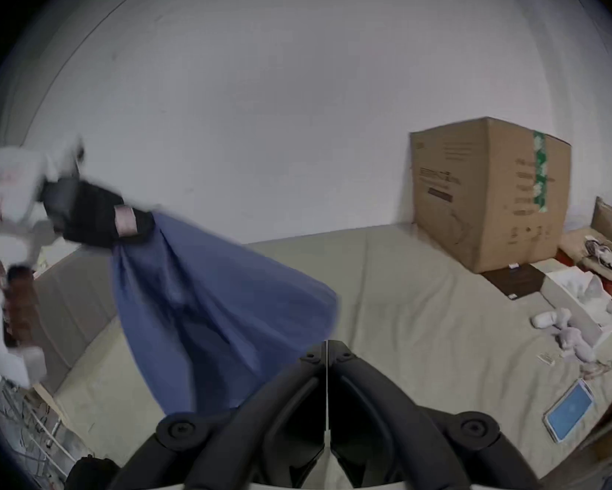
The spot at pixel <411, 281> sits 22.9 in from the camera.
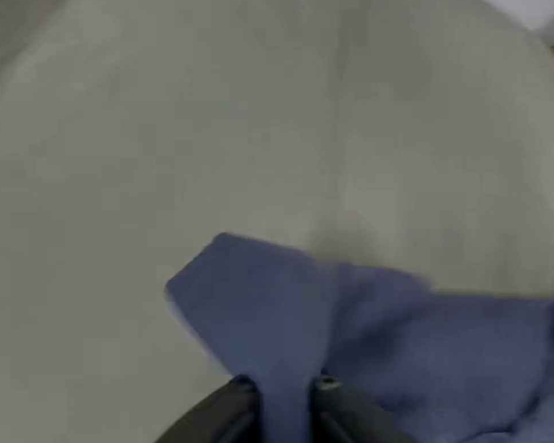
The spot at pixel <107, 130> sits 8.5 in from the camera.
